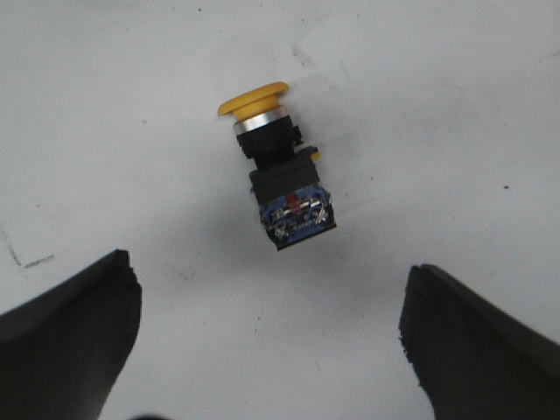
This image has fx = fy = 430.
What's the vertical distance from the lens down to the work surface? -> 237 mm
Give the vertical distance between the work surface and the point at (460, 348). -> 152 mm
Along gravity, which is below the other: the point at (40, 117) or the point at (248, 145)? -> the point at (40, 117)
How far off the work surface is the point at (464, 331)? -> 153 mm
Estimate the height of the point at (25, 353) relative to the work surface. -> 170 mm
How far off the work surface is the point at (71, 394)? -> 158 mm
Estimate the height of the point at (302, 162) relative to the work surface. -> 27 mm
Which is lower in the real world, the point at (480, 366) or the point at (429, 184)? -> the point at (429, 184)
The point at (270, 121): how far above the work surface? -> 29 mm
